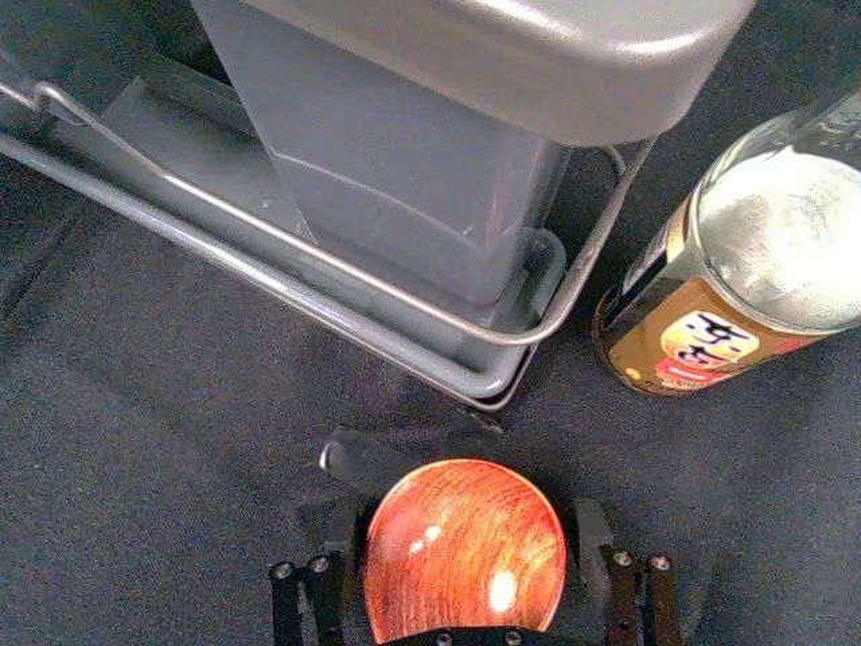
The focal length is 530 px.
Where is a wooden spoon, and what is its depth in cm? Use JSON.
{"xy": [464, 537], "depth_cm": 16.0}
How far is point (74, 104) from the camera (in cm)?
11.5
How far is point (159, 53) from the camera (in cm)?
22.2
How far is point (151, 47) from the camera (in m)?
0.191
